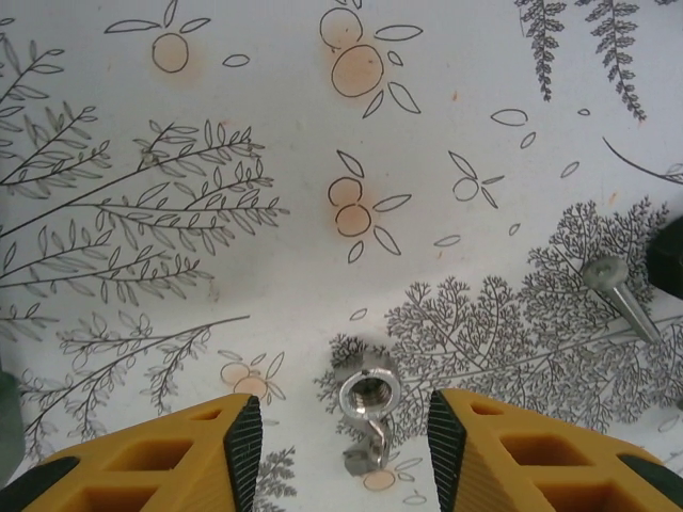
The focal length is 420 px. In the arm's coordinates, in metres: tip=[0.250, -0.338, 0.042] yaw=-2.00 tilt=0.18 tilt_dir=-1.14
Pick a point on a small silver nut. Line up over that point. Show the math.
Small silver nut: at (368, 388)
Going straight down, the gripper lands at: (331, 339)
Offset right in the picture ≈ 0.010 m
Offset up in the picture ≈ -0.014 m
Picture right, in the arm's axes = (cos(yaw), sin(yaw)) = (cos(-2.00), sin(-2.00)) = (-0.416, -0.909)
Picture up, in the arm's axes = (-sin(yaw), cos(yaw)) = (0.909, -0.416)
Move = offset right × picture right + offset up × picture up = 0.010 × (-0.416, -0.909) + (-0.014) × (0.909, -0.416) = (-0.017, -0.003) m
Target = tip + move = (0.250, -0.338) + (-0.017, -0.003) = (0.233, -0.341) m
Distance to move = √((-0.017)² + (-0.003)²) = 0.017 m
Lined up already (within 0.02 m)? 0.017 < 0.02, so yes
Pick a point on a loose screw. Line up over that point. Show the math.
Loose screw: at (619, 290)
Going straight down, the gripper lands at: (331, 339)
Offset right in the picture ≈ 0.083 m
Offset up in the picture ≈ 0.013 m
Picture right, in the arm's axes = (cos(yaw), sin(yaw)) = (cos(-2.00), sin(-2.00)) = (-0.416, -0.909)
Picture up, in the arm's axes = (-sin(yaw), cos(yaw)) = (0.909, -0.416)
Move = offset right × picture right + offset up × picture up = 0.083 × (-0.416, -0.909) + 0.013 × (0.909, -0.416) = (-0.023, -0.081) m
Target = tip + move = (0.250, -0.338) + (-0.023, -0.081) = (0.227, -0.419) m
Distance to move = √((-0.023)² + (-0.081)²) = 0.084 m
Lined up already (within 0.02 m)? 0.084 ≥ 0.02, so no
